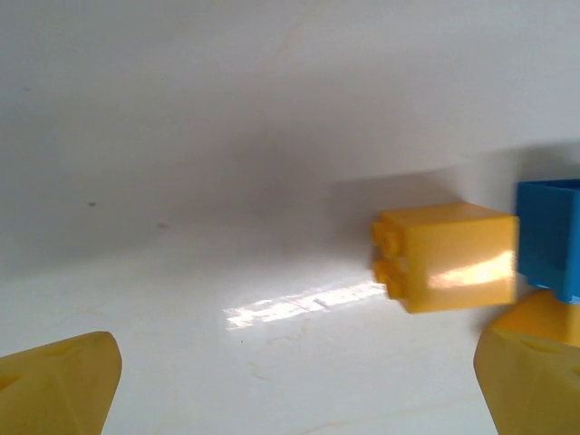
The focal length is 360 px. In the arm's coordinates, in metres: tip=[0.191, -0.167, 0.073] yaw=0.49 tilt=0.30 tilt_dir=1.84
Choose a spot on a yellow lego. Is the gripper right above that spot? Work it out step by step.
Yellow lego: at (448, 254)
Spot straight below the gripper: (286, 278)
Gap right in the picture ≈ 0.053 m
Gap up in the picture ≈ 0.017 m
Picture right, in the arm's axes = (cos(yaw), sin(yaw)) = (cos(0.49), sin(0.49)) = (0.882, 0.471)
Picture up, in the arm's axes = (-sin(yaw), cos(yaw)) = (-0.471, 0.882)
Move = gap right * picture right + gap up * picture up = 0.053 * (0.882, 0.471) + 0.017 * (-0.471, 0.882) = (0.039, 0.040) m
New position = tip + move = (0.191, -0.167) + (0.039, 0.040) = (0.230, -0.127) m
Distance to move = sqrt(0.039^2 + 0.040^2) = 0.056 m
Lined up (within 0.02 m)? 0.056 >= 0.02, so no
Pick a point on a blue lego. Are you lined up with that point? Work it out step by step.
Blue lego: at (546, 204)
Spot straight below the gripper: (286, 278)
Gap right in the picture ≈ 0.097 m
Gap up in the picture ≈ 0.031 m
Picture right, in the arm's axes = (cos(yaw), sin(yaw)) = (cos(0.49), sin(0.49)) = (0.882, 0.471)
Picture up, in the arm's axes = (-sin(yaw), cos(yaw)) = (-0.471, 0.882)
Move = gap right * picture right + gap up * picture up = 0.097 * (0.882, 0.471) + 0.031 * (-0.471, 0.882) = (0.071, 0.073) m
New position = tip + move = (0.191, -0.167) + (0.071, 0.073) = (0.262, -0.094) m
Distance to move = sqrt(0.071^2 + 0.073^2) = 0.102 m
Lined up (within 0.02 m)? 0.102 >= 0.02, so no
